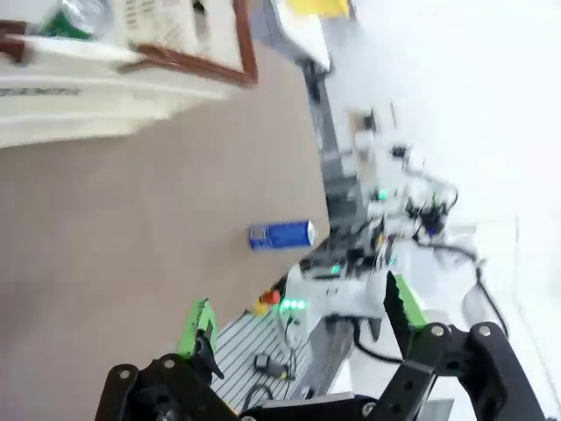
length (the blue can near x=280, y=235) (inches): 5
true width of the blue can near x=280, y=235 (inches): 2
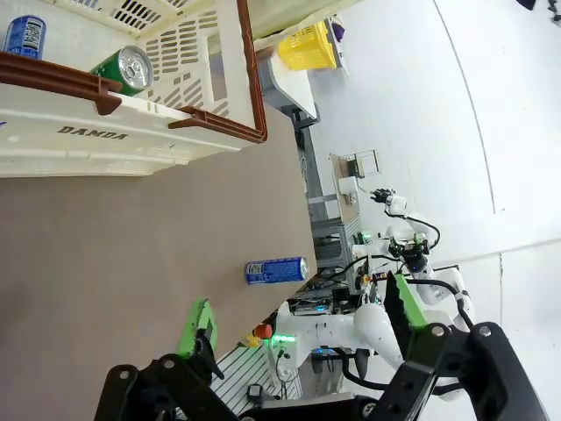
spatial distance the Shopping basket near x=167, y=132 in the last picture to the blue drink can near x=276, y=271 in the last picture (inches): 18
